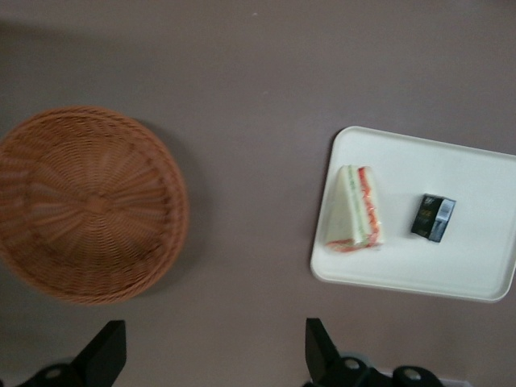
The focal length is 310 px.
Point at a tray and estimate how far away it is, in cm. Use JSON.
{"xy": [419, 277], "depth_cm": 55.5}
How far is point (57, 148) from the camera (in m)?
0.47
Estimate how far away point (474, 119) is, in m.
0.53
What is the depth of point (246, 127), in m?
0.51
